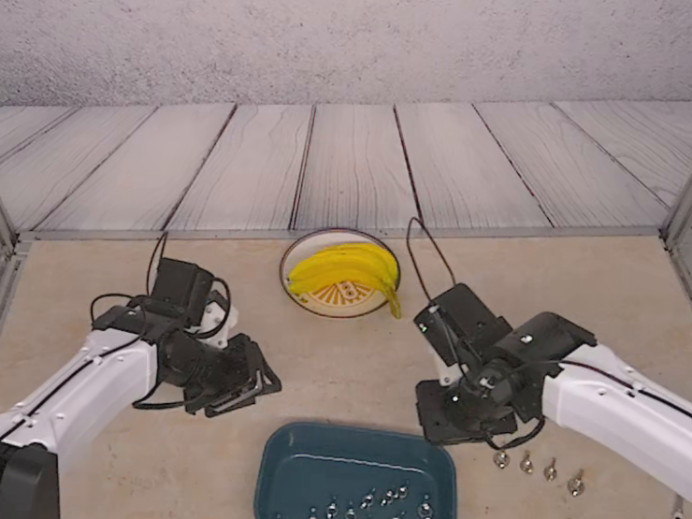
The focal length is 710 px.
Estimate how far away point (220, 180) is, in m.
1.191
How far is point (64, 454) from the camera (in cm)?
52.0
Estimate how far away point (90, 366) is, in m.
0.593
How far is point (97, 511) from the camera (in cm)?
91.9
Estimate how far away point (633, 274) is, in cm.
118.6
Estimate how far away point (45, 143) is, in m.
1.133
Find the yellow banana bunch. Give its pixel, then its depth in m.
(369, 265), 1.118 m
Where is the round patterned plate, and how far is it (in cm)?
(334, 300), 113.4 cm
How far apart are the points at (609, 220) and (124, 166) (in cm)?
85.2
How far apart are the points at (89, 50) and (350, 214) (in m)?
0.501
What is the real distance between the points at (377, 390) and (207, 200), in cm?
44.9
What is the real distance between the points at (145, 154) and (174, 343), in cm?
55.7
